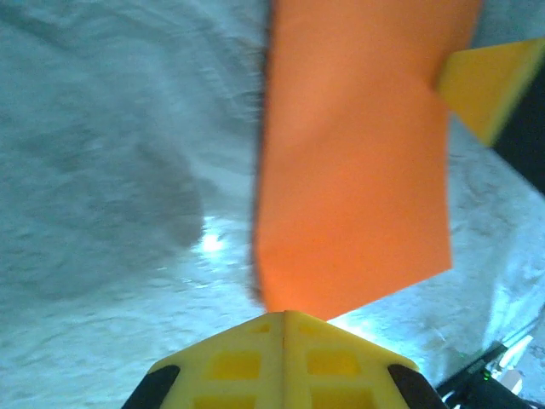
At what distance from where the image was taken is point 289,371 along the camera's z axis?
0.198 feet

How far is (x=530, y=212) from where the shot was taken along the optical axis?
0.286 meters

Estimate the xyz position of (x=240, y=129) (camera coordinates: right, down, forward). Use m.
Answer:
(-0.010, -0.021, 0.092)

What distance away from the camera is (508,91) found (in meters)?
0.104

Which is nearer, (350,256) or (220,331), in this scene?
(220,331)

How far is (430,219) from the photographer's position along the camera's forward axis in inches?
7.04

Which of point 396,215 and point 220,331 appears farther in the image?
point 396,215

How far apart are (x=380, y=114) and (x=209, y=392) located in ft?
0.340

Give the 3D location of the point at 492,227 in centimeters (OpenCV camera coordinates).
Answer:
(16.0, 1.6, 24.5)

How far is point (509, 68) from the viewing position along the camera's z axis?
103 mm

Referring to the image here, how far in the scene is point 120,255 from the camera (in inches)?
3.43

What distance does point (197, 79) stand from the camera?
0.262ft

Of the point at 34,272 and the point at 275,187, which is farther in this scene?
the point at 275,187

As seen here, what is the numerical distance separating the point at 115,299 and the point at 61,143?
0.148 feet

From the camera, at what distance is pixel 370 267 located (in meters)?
0.163

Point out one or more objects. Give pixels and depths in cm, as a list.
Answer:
- bright orange paper sheet (349, 153): 12.0 cm

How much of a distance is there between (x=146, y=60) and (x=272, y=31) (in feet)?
0.109

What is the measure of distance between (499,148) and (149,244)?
0.114 m
